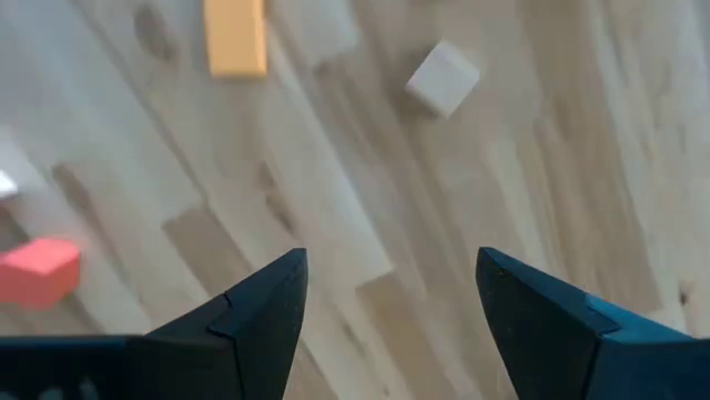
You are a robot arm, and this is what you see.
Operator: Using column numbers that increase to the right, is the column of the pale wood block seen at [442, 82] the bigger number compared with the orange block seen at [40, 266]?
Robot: yes
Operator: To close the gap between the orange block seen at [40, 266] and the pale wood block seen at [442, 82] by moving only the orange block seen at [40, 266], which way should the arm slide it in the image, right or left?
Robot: right
